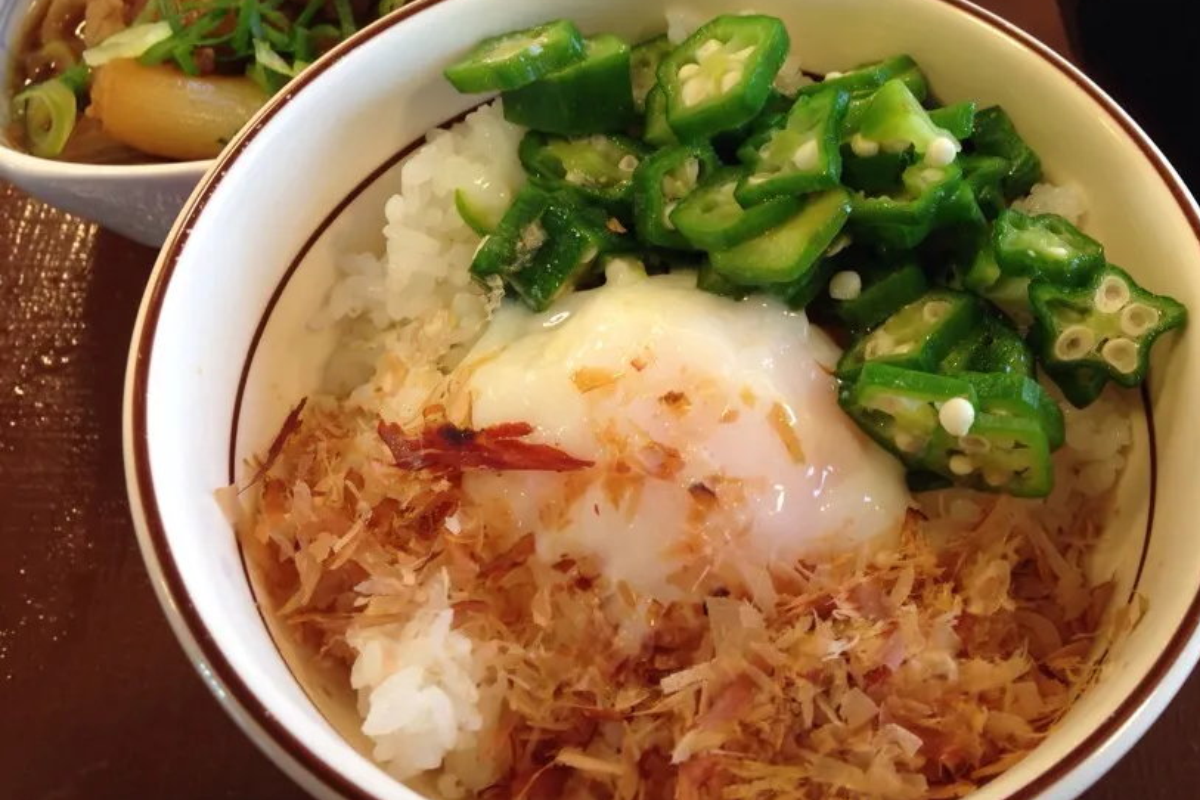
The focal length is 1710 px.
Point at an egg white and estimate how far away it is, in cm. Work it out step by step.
Pixel: (678, 439)
Endpoints: (456, 377), (908, 501)
Span in the image = sqrt((908 - 456)^2 + (501 - 377)^2) = 469 px
Real span: about 6.2 cm
Distance = focal length * real span / span in the image = 1710 * 6.2 / 469 = 22.6 cm
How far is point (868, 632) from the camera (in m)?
0.212
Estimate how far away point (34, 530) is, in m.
0.253
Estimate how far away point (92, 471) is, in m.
0.258
